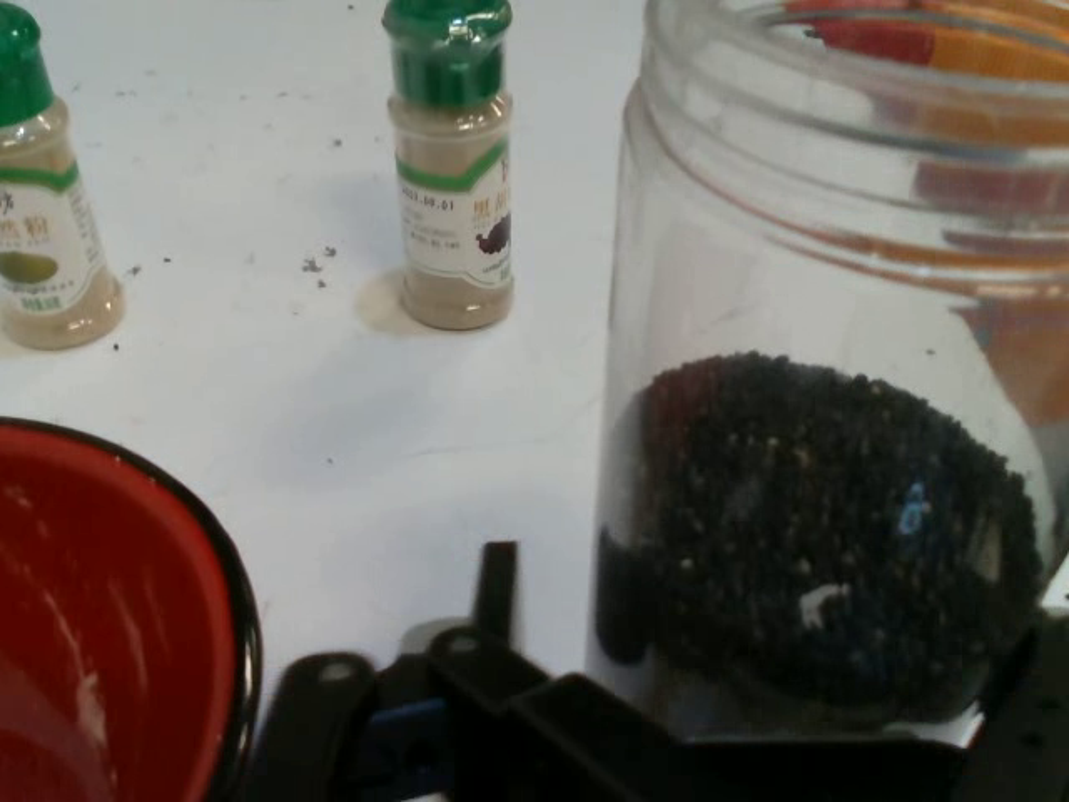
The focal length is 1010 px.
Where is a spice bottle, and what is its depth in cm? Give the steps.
Location: (451, 104)
Opposite edges: (399, 165), (509, 163)
Span in the image = sqrt((509 - 399)^2 + (165 - 163)^2) = 110 px
Real span: about 3.4 cm
Distance from the camera = focal length * real span / span in the image = 1010 * 3.4 / 110 = 31.2 cm
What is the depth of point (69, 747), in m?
0.224
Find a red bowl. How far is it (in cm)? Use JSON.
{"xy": [131, 630], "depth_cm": 21.6}
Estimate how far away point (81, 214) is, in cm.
31.8
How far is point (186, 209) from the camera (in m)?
0.404
